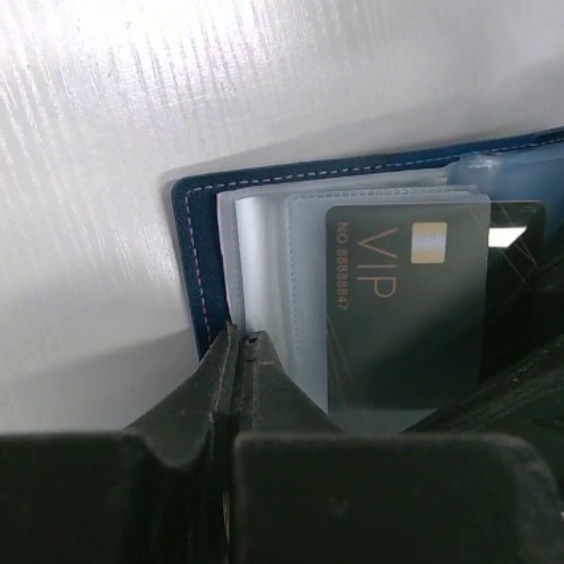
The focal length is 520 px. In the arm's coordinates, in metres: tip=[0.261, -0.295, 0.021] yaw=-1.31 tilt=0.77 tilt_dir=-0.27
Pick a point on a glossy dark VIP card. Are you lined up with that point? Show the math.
Glossy dark VIP card: at (405, 263)
Spot straight below the gripper: (238, 334)
Error right in the image ≈ 0.033 m
Error up in the image ≈ 0.025 m
Image right, in the arm's axes = (cos(yaw), sin(yaw)) = (cos(-1.31), sin(-1.31)) = (0.258, -0.966)
Image up, in the arm's axes = (-sin(yaw), cos(yaw)) = (0.966, 0.258)
Move = error right × image right + error up × image up = 0.033 × (0.258, -0.966) + 0.025 × (0.966, 0.258) = (0.033, -0.025) m
Goal = tip + move = (0.261, -0.295) + (0.033, -0.025) = (0.294, -0.320) m
Length of the move = √(0.033² + (-0.025)²) = 0.041 m
Lined up (within 0.02 m)? 0.041 ≥ 0.02, so no
